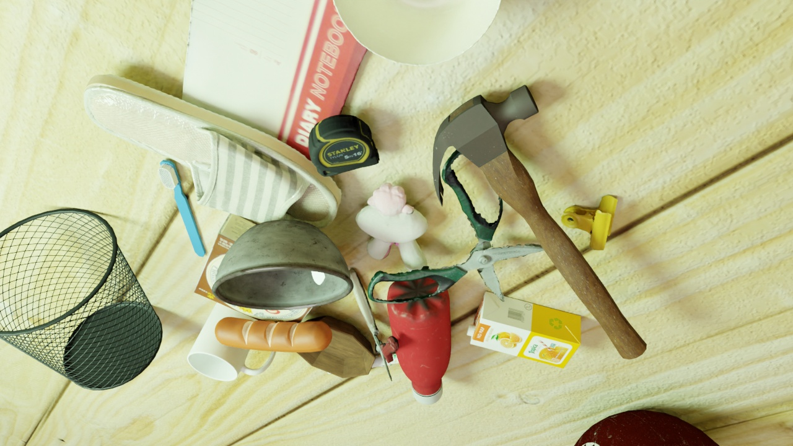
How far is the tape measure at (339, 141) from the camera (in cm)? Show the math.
Edges: (309, 152), (372, 135)
True span across the line of sight ≈ 6.1 cm
Span in the image = √((372 - 309)² + (152 - 135)²) = 65 px
Focal length ≈ 570 px
Distance = focal length × true span / span in the image = 570 × 6.1 / 65 = 53.5 cm
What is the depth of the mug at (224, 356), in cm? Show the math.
Edges: (199, 332), (268, 366)
True span across the line of sight ≈ 11.1 cm
Span in the image = √((268 - 199)² + (366 - 332)²) = 77 px
Distance = focal length × true span / span in the image = 570 × 11.1 / 77 = 82.2 cm
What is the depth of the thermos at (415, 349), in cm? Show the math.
Edges: (418, 279), (421, 403)
True span across the line of sight ≈ 15.9 cm
Span in the image = √((421 - 418)² + (403 - 279)²) = 124 px
Distance = focal length × true span / span in the image = 570 × 15.9 / 124 = 73.1 cm
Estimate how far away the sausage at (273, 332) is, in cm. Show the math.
Edges: (214, 332), (331, 338)
True span across the line of sight ≈ 15.3 cm
Span in the image = √((331 - 214)² + (338 - 332)²) = 117 px
Distance = focal length × true span / span in the image = 570 × 15.3 / 117 = 74.5 cm
